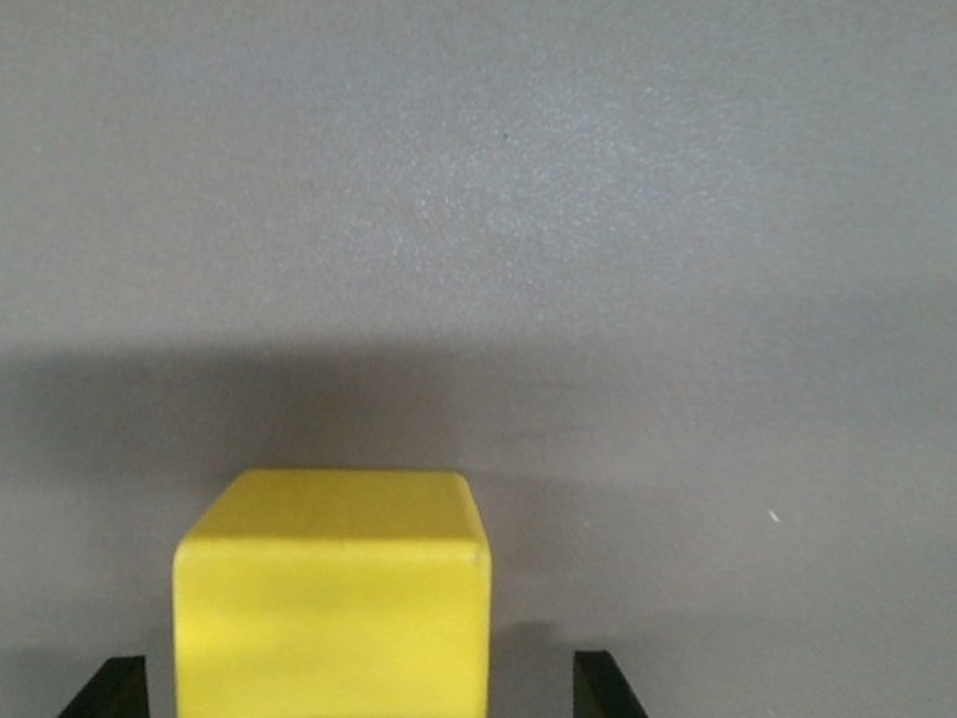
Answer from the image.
Sideways, where's the block @ column 332, row 673 compared to the fingertips? Reply in plain English.

Best guess: 2 millimetres left.

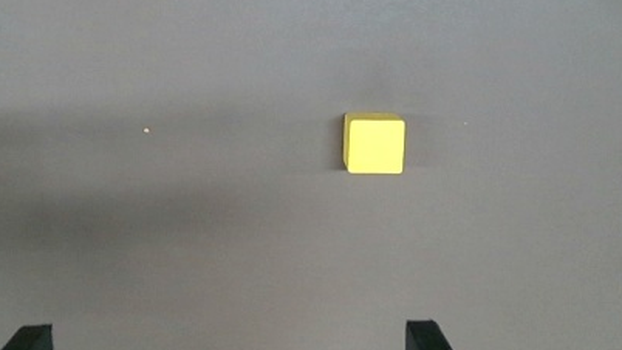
Sideways, where's the block compared to the fingertips? Reply in plain English.

Best guess: 109 millimetres right.

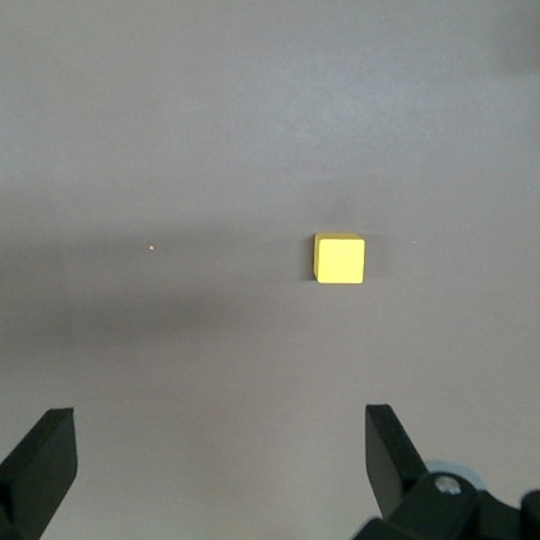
Sideways, where's the block compared to the fingertips? Reply in plain English.

Best guess: 111 millimetres right.

